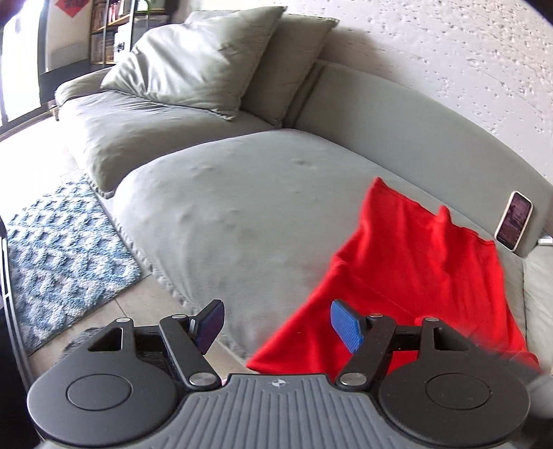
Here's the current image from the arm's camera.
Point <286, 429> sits 44 millimetres from the camera.
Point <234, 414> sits 48 millimetres from the camera.
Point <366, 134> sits 694 millimetres from the camera.
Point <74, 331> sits 479 millimetres from the camera.
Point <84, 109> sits 635 millimetres from the camera.
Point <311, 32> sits 641 millimetres from the camera.
